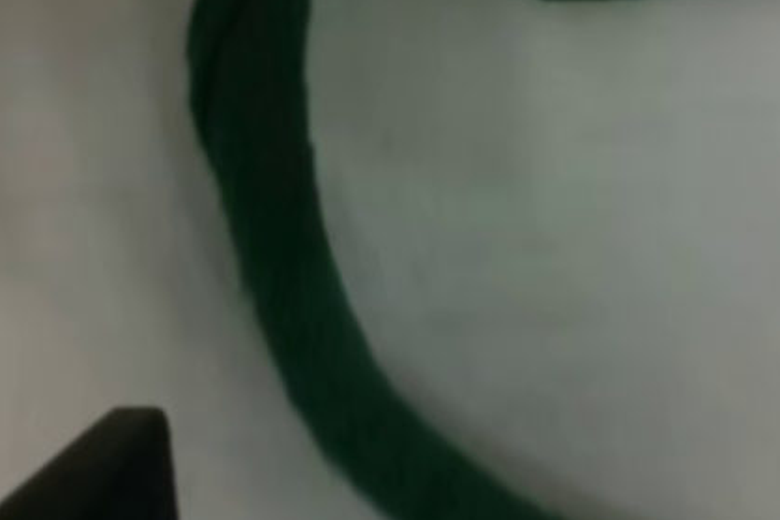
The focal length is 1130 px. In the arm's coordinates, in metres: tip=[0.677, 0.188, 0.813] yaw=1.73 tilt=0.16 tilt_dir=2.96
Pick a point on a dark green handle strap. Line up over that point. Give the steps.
Dark green handle strap: at (270, 223)
Going straight down, the gripper lands at: (444, 236)
Gap right in the image ~ -0.033 m
Gap up in the image ~ 0.004 m
Image right, in the arm's axes = (cos(yaw), sin(yaw)) = (cos(1.73), sin(1.73)) = (-0.159, 0.987)
Image up, in the arm's axes = (-sin(yaw), cos(yaw)) = (-0.987, -0.159)
Move = gap right * image right + gap up * image up = -0.033 * (-0.159, 0.987) + 0.004 * (-0.987, -0.159) = (0.001, -0.033) m
New position = tip + move = (0.677, 0.188) + (0.001, -0.033) = (0.678, 0.155) m
Distance to move = sqrt(0.001**2 + (-0.033)**2) = 0.033 m
Already lined up (within 0.02 m)? 0.033 >= 0.02, so no
